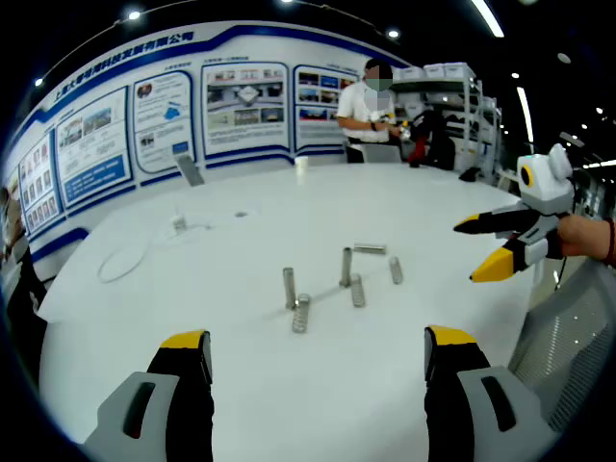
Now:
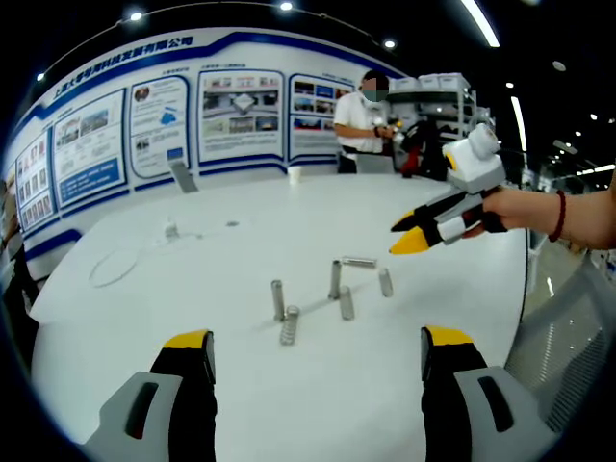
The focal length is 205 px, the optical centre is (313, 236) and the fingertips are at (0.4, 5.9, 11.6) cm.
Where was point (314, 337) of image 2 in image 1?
[325, 324]
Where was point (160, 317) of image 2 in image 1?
[167, 310]
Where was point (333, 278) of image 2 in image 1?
[344, 266]
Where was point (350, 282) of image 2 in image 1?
[361, 269]
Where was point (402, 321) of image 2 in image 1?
[412, 309]
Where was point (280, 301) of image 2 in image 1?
[292, 289]
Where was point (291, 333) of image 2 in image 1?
[303, 321]
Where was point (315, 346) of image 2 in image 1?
[326, 334]
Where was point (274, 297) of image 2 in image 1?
[286, 285]
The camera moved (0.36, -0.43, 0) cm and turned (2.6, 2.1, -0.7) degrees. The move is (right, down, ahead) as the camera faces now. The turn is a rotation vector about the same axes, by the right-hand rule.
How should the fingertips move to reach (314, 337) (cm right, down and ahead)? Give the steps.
Same point in image 1: (325, 324)
Lens distortion: small
Without the rotation = (325, 324) rotated by (-2.6, -2.1, 0.7) degrees = (316, 335)
Parallax in x = 316 - 314 = 2 px, too small to triangulate
Depth ≈ 21.3 cm
Right of the camera ≈ 0.1 cm
Down from the camera ≈ 11.6 cm
From the fingertips = (right, down, depth) - fingertips = (0.1, 11.6, 21.3) - (0.4, 5.9, 11.6) = (-0.3, 5.7, 9.7) cm
If I closed now, would that point be between the fingertips? no
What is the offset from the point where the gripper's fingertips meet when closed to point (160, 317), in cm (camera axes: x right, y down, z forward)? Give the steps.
Same point in image 1: (167, 310)
Lens distortion: too large to triangulate
Depth ≈ 21.0 cm
Right of the camera ≈ -21.5 cm
Down from the camera ≈ 11.4 cm
From the fingertips = (right, down, depth) - fingertips = (-21.5, 11.4, 21.0) - (0.4, 5.9, 11.6) = (-21.9, 5.5, 9.4) cm
If I closed now, would that point be between the fingertips? no
